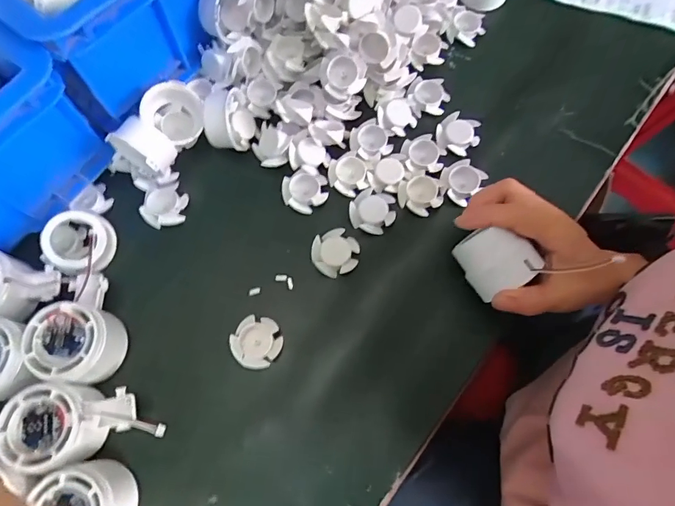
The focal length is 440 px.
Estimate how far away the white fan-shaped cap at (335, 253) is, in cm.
38.9
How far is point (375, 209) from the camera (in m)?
0.400
